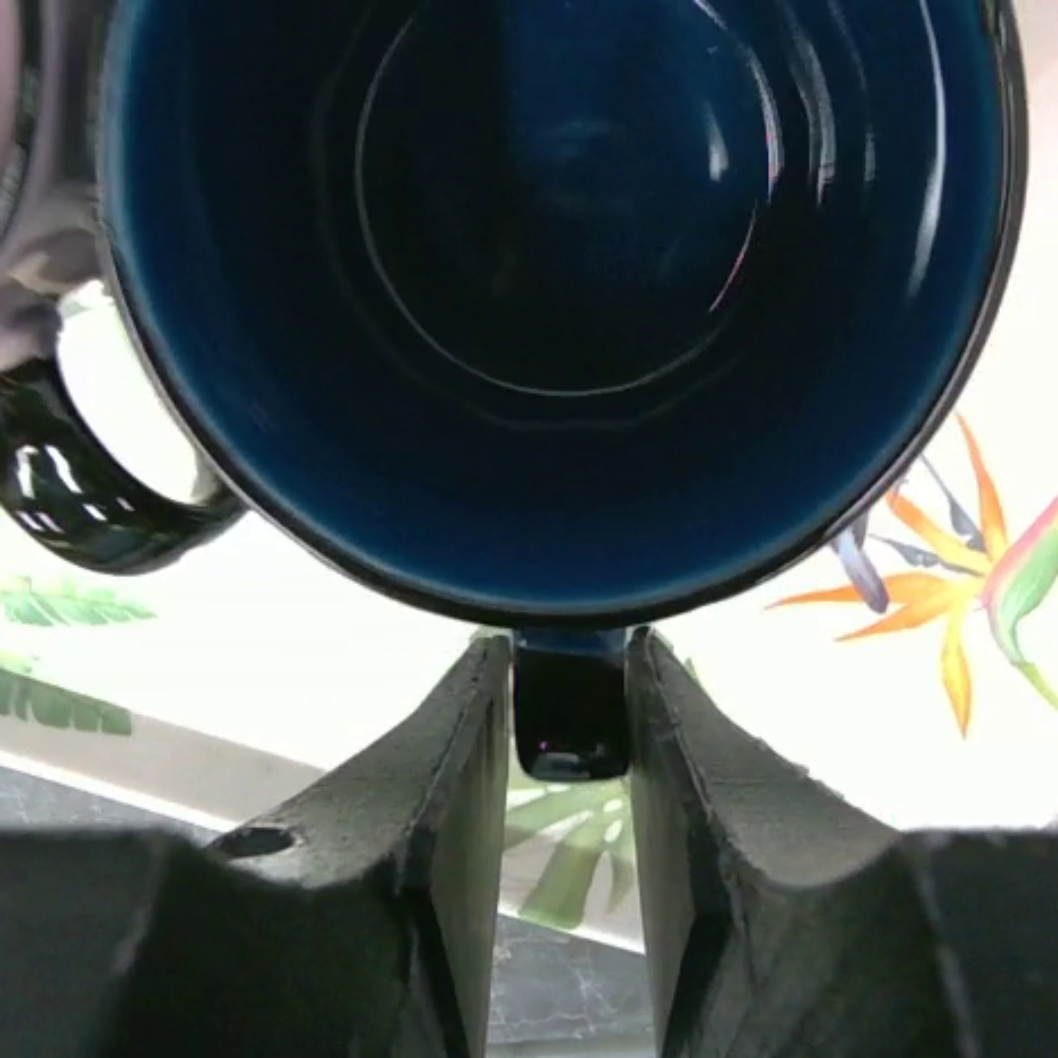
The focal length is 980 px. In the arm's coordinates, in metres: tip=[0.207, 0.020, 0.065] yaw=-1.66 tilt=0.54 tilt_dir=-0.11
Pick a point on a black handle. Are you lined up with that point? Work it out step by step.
Black handle: at (66, 491)
Spot straight below the gripper: (568, 655)
Error right in the image ≈ -0.057 m
Error up in the image ≈ 0.035 m
Image right, in the arm's axes = (cos(yaw), sin(yaw)) = (cos(-1.66), sin(-1.66)) = (-0.089, -0.996)
Image up, in the arm's axes = (-sin(yaw), cos(yaw)) = (0.996, -0.089)
Move = error right × image right + error up × image up = -0.057 × (-0.089, -0.996) + 0.035 × (0.996, -0.089) = (0.040, 0.054) m
Target = tip + move = (0.207, 0.020) + (0.040, 0.054) = (0.247, 0.074) m
Distance to move = √(0.040² + 0.054²) = 0.067 m
Lined up (within 0.02 m)? 0.067 ≥ 0.02, so no
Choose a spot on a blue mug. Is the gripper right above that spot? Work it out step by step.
Blue mug: at (559, 254)
Spot straight below the gripper: (568, 655)
Error right in the image ≈ -0.001 m
Error up in the image ≈ 0.057 m
Image right, in the arm's axes = (cos(yaw), sin(yaw)) = (cos(-1.66), sin(-1.66)) = (-0.089, -0.996)
Image up, in the arm's axes = (-sin(yaw), cos(yaw)) = (0.996, -0.089)
Move = error right × image right + error up × image up = -0.001 × (-0.089, -0.996) + 0.057 × (0.996, -0.089) = (0.057, -0.004) m
Target = tip + move = (0.207, 0.020) + (0.057, -0.004) = (0.264, 0.016) m
Distance to move = √(0.057² + (-0.004)²) = 0.057 m
Lined up (within 0.02 m)? 0.057 ≥ 0.02, so no
